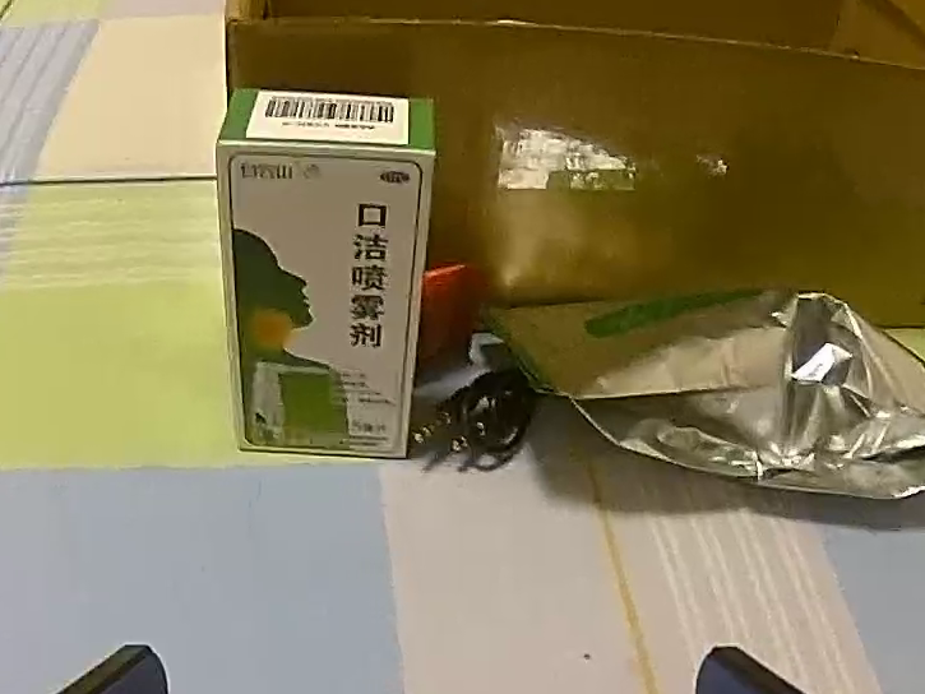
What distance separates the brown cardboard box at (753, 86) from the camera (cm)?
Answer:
Approximately 28 centimetres.
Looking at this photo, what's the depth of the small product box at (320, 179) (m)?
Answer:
About 0.23 metres.
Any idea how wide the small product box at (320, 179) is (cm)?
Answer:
Around 5 centimetres across.
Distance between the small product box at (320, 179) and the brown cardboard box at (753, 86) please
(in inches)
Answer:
6 inches
